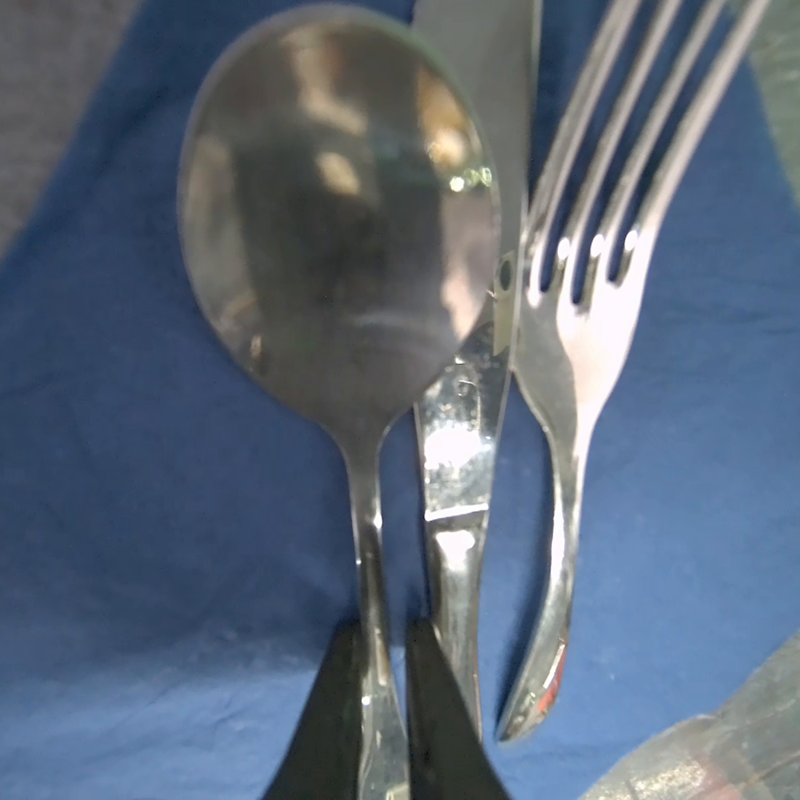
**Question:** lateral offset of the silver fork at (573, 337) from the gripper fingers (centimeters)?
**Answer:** 3.3 centimeters right

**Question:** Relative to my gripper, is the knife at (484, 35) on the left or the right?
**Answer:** Right

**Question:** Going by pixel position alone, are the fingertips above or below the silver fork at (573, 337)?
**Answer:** Below

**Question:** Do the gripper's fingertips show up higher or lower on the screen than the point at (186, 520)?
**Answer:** Lower

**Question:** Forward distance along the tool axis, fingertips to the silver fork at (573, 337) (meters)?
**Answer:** 0.006 meters

